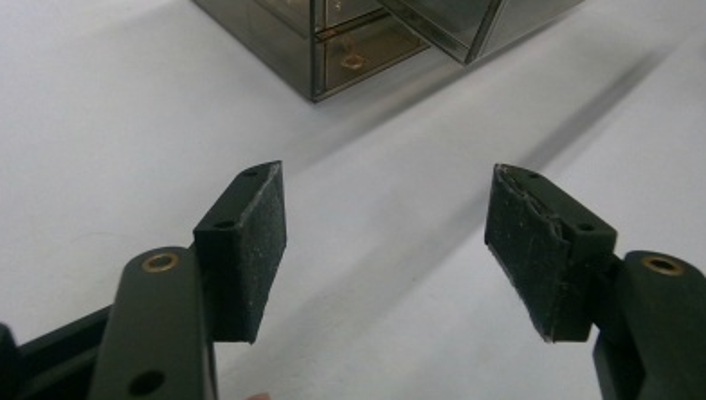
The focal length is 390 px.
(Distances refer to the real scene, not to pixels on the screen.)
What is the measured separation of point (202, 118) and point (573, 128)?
0.194m

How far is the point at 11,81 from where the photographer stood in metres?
0.192

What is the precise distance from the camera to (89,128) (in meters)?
0.179

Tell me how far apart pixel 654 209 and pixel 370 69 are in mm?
157

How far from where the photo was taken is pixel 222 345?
0.129 meters

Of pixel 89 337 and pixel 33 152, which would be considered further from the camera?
pixel 33 152

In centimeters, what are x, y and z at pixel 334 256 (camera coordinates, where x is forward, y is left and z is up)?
(15.2, 0.7, -2.2)

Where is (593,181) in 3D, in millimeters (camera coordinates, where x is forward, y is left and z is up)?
(188, -118, 9)

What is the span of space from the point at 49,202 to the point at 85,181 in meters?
0.015

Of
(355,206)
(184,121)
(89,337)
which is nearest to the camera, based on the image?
(89,337)

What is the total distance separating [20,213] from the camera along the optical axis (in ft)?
0.495

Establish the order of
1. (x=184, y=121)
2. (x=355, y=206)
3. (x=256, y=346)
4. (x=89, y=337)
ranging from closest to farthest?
(x=89, y=337) < (x=256, y=346) < (x=355, y=206) < (x=184, y=121)

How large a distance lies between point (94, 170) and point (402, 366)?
0.147 meters

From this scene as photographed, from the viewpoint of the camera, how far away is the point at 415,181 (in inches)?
7.01

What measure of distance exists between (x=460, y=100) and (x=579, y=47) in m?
0.114

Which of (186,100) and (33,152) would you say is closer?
(33,152)

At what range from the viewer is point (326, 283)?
145mm

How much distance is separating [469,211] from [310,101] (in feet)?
0.315

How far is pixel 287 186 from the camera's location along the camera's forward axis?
170 millimetres

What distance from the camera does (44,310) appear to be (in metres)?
0.131

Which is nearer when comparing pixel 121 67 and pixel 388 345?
pixel 388 345

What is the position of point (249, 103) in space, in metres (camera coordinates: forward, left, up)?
(0.198, 0.052, 0.048)

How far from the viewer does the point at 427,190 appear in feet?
0.575
